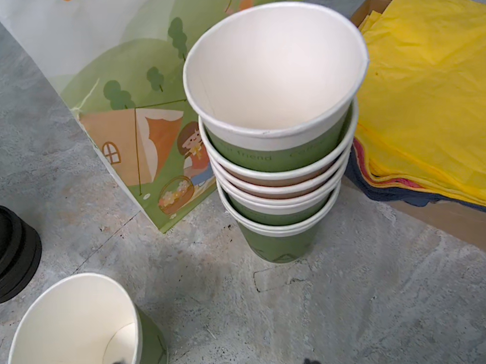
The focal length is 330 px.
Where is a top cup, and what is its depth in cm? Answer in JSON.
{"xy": [276, 65], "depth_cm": 19.8}
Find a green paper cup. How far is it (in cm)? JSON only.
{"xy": [83, 328], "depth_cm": 27.7}
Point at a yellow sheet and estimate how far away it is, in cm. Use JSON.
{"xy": [482, 78], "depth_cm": 32.4}
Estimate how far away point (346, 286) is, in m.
0.30
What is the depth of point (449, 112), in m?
0.32
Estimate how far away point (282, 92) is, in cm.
20.5
